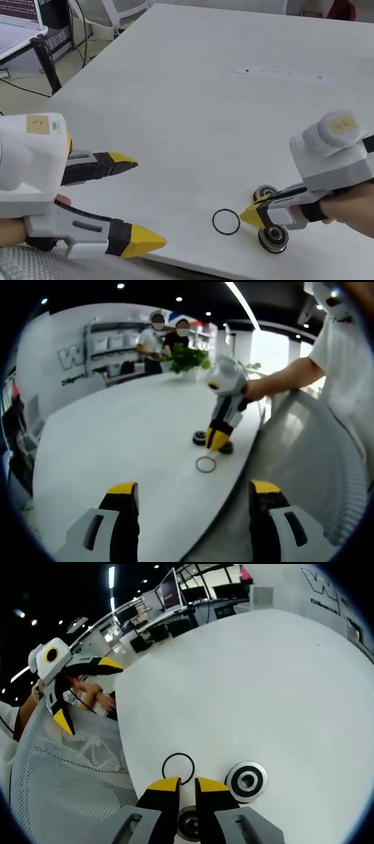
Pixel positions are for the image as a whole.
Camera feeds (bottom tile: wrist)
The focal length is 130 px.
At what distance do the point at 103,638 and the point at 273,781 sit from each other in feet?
17.921

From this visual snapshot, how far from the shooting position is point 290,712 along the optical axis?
13.5cm

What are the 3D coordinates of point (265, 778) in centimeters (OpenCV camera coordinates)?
(7.3, 6.8, 8.7)

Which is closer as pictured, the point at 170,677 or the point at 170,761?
the point at 170,761

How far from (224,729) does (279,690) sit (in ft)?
0.372

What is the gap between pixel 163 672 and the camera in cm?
31.6

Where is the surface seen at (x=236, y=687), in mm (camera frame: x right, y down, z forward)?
(81, -28, 200)

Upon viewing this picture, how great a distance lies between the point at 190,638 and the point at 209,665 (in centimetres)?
23.7

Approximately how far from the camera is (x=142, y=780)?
0.146m

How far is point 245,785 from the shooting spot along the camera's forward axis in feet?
0.298

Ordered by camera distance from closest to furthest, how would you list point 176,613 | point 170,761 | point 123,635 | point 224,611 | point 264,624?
1. point 170,761
2. point 264,624
3. point 176,613
4. point 224,611
5. point 123,635

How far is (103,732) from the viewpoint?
0.218 meters

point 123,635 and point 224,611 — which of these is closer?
point 224,611

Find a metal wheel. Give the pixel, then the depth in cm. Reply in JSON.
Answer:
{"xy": [189, 824], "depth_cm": 8.0}

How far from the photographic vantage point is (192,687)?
236 millimetres

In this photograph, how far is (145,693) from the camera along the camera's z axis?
28.1 centimetres

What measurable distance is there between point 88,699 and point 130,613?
3153mm

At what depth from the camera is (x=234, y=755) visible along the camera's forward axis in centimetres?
13.2
